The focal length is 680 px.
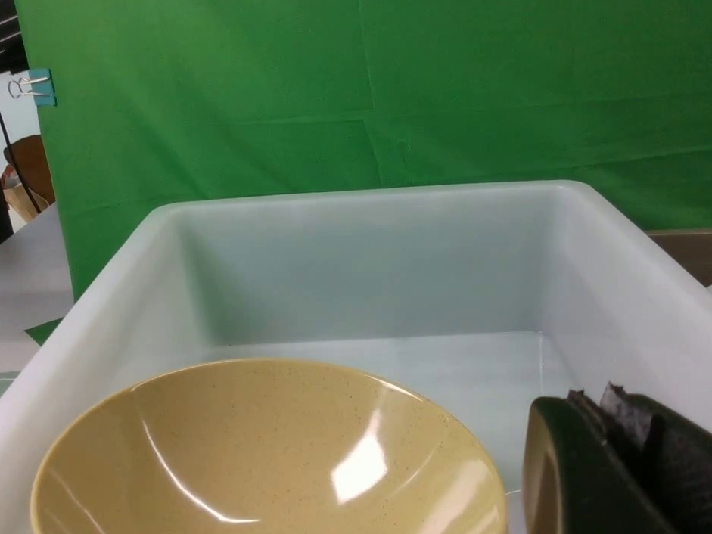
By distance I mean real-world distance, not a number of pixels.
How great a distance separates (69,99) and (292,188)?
22.6 cm

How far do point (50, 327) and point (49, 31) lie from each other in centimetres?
31.7

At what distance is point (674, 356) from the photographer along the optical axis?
42.3cm

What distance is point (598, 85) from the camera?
0.63 metres

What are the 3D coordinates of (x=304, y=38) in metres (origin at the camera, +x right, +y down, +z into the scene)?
(-0.046, -0.206, 0.617)

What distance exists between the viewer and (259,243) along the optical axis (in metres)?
0.64

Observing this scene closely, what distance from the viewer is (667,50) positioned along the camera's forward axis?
617mm

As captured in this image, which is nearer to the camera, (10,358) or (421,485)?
(421,485)

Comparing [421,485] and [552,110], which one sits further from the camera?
[552,110]

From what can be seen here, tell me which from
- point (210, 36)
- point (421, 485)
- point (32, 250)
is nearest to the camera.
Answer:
point (421, 485)

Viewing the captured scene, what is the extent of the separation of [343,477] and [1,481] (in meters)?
0.19

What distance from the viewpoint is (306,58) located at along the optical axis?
2.046 feet

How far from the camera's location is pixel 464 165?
66.0 centimetres

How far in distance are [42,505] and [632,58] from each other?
0.58m

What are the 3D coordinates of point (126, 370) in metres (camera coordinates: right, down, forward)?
(-0.160, 0.072, 0.470)

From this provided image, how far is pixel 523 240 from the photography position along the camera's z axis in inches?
25.22

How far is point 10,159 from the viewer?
4.202 ft

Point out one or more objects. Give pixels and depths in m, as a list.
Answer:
- top bowl [266, 454]: 0.417 m
